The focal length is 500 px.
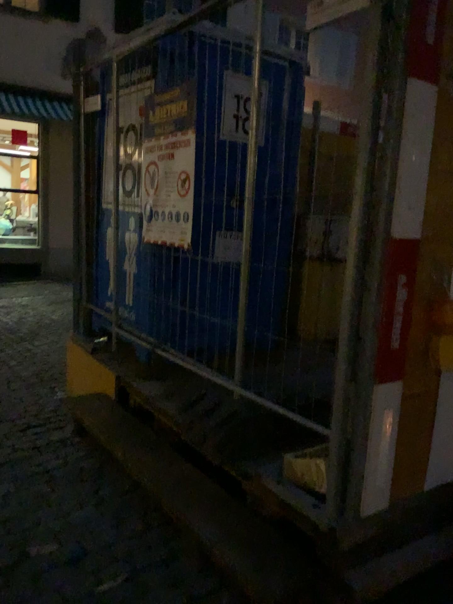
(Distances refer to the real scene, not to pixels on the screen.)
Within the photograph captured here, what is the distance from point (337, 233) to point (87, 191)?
82.7 inches

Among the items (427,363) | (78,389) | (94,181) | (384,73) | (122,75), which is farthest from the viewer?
(94,181)

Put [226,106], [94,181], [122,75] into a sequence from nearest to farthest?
[226,106] < [122,75] < [94,181]

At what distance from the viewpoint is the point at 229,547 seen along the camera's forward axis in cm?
195

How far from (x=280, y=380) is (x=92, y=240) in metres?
2.12

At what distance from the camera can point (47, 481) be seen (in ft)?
9.18

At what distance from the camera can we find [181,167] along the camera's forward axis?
107 inches

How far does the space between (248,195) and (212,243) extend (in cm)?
36

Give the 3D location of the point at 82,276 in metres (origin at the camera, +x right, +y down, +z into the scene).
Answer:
(-1.25, -0.17, 4.35)

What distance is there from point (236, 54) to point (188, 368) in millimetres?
2002

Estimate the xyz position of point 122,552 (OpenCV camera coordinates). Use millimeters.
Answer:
(-445, 1111, 2160)

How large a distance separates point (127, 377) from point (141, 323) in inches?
15.1

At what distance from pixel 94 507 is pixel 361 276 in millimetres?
1792

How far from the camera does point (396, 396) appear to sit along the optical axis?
182cm

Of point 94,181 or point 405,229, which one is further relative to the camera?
point 94,181

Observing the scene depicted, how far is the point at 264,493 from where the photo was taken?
7.33 ft

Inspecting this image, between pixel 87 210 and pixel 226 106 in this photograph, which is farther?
pixel 87 210

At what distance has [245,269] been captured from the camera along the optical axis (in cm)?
234

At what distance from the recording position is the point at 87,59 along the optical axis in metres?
3.81

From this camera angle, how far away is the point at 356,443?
1789 millimetres

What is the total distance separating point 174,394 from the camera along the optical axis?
2.94 metres

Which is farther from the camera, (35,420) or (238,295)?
(35,420)

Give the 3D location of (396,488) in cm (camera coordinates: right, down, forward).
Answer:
(66, 75, 194)
